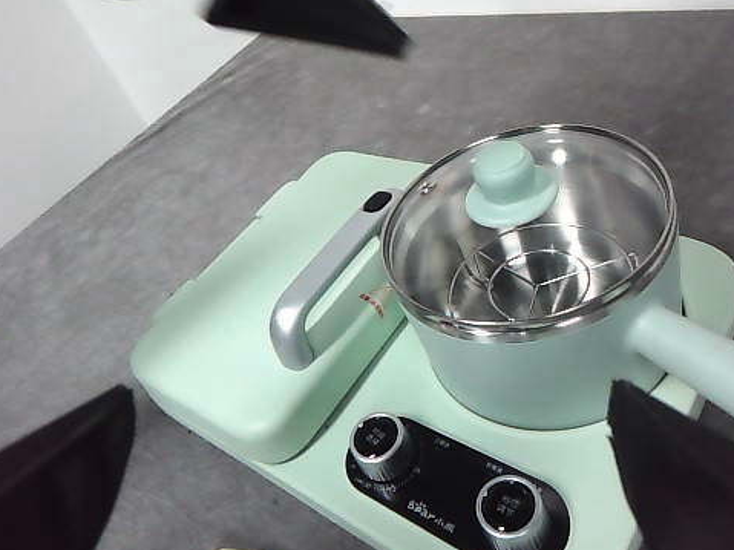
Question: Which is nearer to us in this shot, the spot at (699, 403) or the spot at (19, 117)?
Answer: spot at (699, 403)

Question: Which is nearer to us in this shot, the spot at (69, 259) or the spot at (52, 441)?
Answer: spot at (52, 441)

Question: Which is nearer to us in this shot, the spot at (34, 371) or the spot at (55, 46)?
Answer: spot at (34, 371)

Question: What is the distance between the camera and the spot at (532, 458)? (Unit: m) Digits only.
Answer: 0.374

